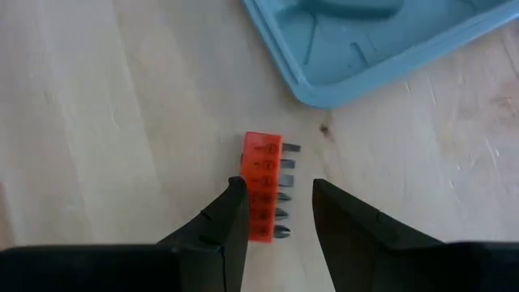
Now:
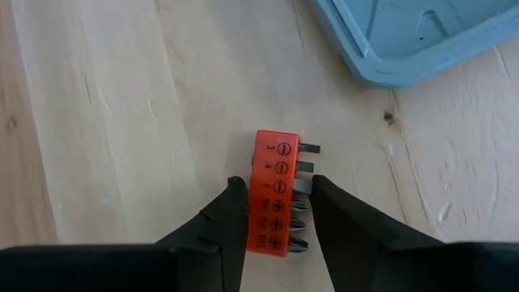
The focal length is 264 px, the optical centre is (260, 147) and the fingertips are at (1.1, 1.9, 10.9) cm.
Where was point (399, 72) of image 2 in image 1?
[330, 97]
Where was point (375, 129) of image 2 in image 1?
[313, 139]
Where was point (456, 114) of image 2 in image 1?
[376, 129]
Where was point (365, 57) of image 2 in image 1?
[300, 85]
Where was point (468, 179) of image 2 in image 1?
[385, 180]
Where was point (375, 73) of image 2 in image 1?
[309, 97]
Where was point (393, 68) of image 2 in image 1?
[325, 93]
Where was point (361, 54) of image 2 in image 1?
[296, 82]
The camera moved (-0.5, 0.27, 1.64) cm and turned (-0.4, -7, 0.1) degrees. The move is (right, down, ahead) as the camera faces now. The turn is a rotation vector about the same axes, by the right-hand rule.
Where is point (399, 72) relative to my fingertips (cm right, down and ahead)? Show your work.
Match in image 1: (330, 97)
Lens distortion: small
Without the rotation = (330, 97) rotated by (0.4, 7, -0.1) degrees = (366, 93)
Parallax in x = 366 - 399 = -33 px
Pixels from centre = 366 - 260 = 106 px
Depth = (focal length * move right - pixels from centre * move ahead) / parallax = (264 * (-0.5) - 106 * 1.64) / (-33) = (-132 - 173.84) / (-33) = -305.84 / (-33) = 9.3 cm
Right of the camera = (x - centre x) * depth / focal length = (399 - 260) * 9.3 / 264 = 4.9 cm
Down from the camera = (y - centre y) * depth / focal length = (72 - 147) * 9.3 / 264 = -2.6 cm
From the fingertips = (right, down, depth) - fingertips = (4.9, -2.6, 9.3) - (1.1, 1.9, 10.9) = (3.8, -4.5, -1.6) cm
Between the fingers? no
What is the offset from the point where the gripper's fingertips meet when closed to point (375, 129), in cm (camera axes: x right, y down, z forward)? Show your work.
Match in image 1: (313, 139)
Lens distortion: small
Without the rotation = (313, 139) rotated by (0.4, 7, -0.1) degrees = (348, 137)
Parallax in x = 348 - 375 = -27 px
Pixels from centre = 348 - 260 = 88 px
Depth = (focal length * move right - pixels from centre * move ahead) / parallax = (264 * (-0.5) - 88 * 1.64) / (-27) = (-132 - 144.32) / (-27) = -276.32 / (-27) = 10.2 cm
Right of the camera = (x - centre x) * depth / focal length = (375 - 260) * 10.2 / 264 = 4.4 cm
Down from the camera = (y - centre y) * depth / focal length = (129 - 147) * 10.2 / 264 = -0.7 cm
From the fingertips = (right, down, depth) - fingertips = (4.4, -0.7, 10.2) - (1.1, 1.9, 10.9) = (3.3, -2.6, -0.7) cm
Between the fingers? no
